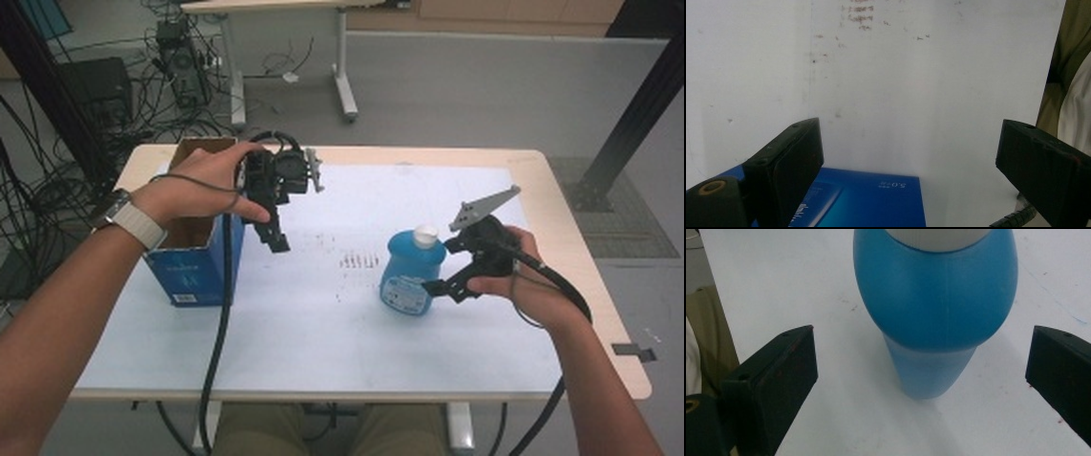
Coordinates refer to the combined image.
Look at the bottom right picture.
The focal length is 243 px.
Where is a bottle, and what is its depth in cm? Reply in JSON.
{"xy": [935, 294], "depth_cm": 6.3}
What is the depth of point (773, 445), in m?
0.065
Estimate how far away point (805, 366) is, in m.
0.085
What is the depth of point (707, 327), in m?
0.373
